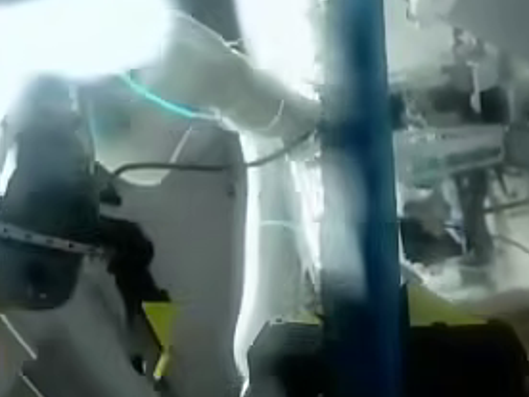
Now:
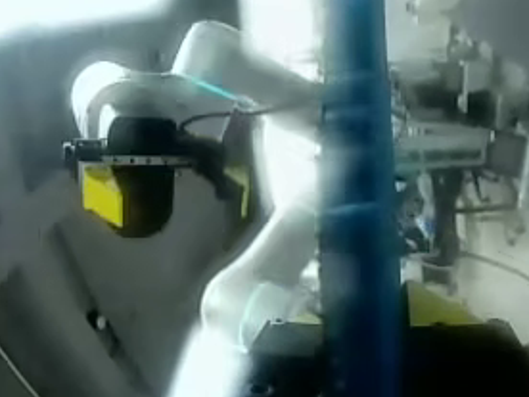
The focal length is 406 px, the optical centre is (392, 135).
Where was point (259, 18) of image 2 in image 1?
[261, 50]
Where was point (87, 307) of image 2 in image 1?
[131, 353]
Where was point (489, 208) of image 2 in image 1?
[517, 203]
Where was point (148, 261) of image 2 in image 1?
[186, 301]
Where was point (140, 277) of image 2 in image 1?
[180, 317]
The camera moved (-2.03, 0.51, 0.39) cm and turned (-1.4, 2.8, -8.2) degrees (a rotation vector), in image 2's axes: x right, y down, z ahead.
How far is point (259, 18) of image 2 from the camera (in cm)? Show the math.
Match in image 1: (261, 50)
Lens distortion: too large to triangulate
Estimated depth: about 419.0 cm
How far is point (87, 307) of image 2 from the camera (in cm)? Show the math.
Match in image 1: (131, 353)
Lens distortion: too large to triangulate
Estimated depth: about 215.1 cm
